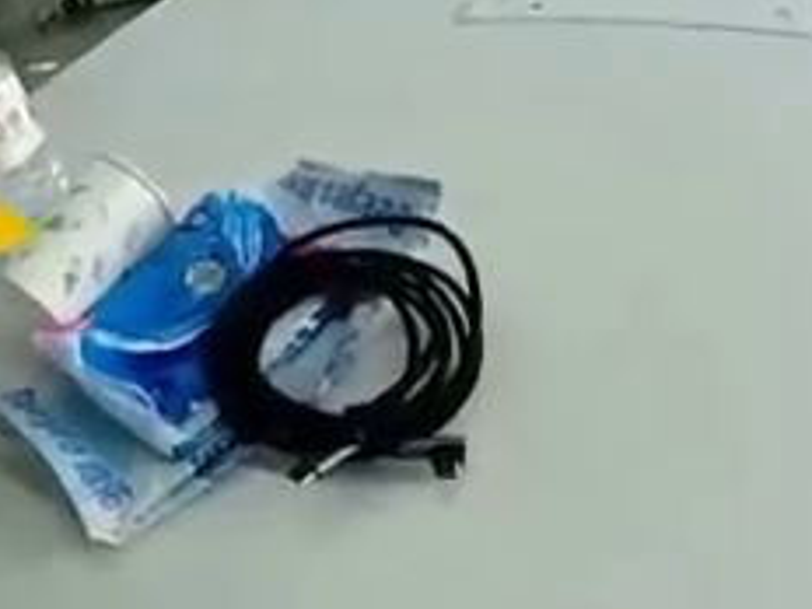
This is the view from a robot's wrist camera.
Query: Which thirds line would the paper cup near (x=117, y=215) have to cross the centre of the frame to reach: right or left?
Result: Right
Query: Say someone nudges the paper cup straight toward the middle of the picture. Would it slide right or left?
Result: Right
